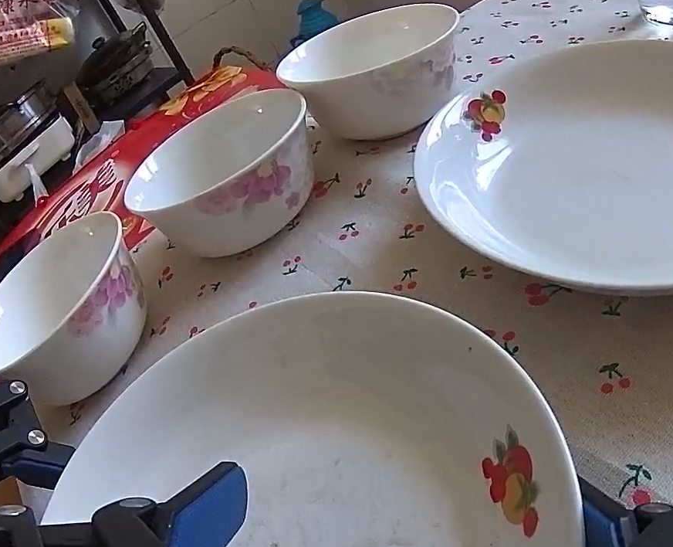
Operator: Distance of pixel column 299, row 180 from the lens? (in centimetres) No need to be exact. Digits only.
Robot: 29
Operator: Range to pixel column 613, row 137? (in centimetres) No need to be exact. Digits only.
Robot: 26
Operator: Between pixel column 245, row 227 and pixel column 434, row 156, what's closest to the camera?
Robot: pixel column 434, row 156
Operator: Let me check the distance from pixel column 235, row 500 to pixel column 299, row 180. (in centimetres) No need to be exact. Digits only.
Robot: 19
Operator: Looking at this photo, what's the depth of pixel column 529, row 518? (in centimetres) No need to be exact. Digits only.
Robot: 12
Operator: For this photo, is pixel column 79, row 138 or pixel column 235, row 500 closer to the camera?
Robot: pixel column 235, row 500
Operator: Checking: how far is pixel column 434, row 156 from pixel column 79, row 138? (in centimetres) No need to be exact. Digits only.
Robot: 119
